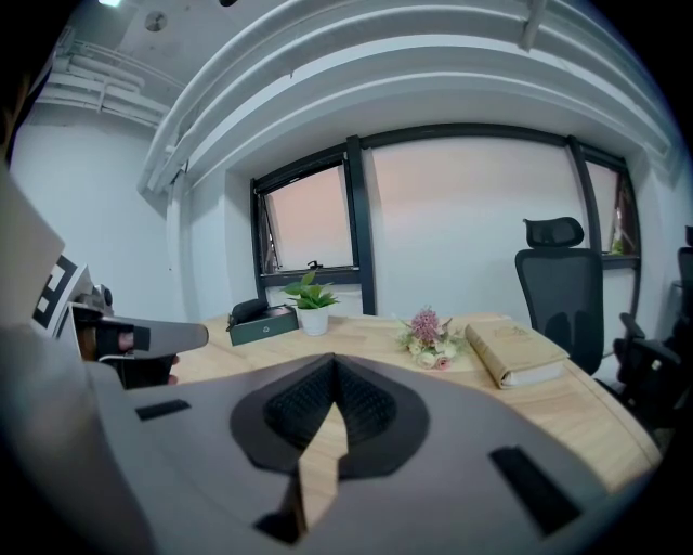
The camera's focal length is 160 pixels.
point (286, 313) or point (454, 224) farther away - Point (454, 224).
point (200, 205) or point (418, 176) farther away - Point (200, 205).
point (211, 308) or point (344, 185) farther away - Point (211, 308).
point (250, 170) observed depth - 106.2 cm.
point (286, 313) to point (454, 224) straight line - 98.1 cm.
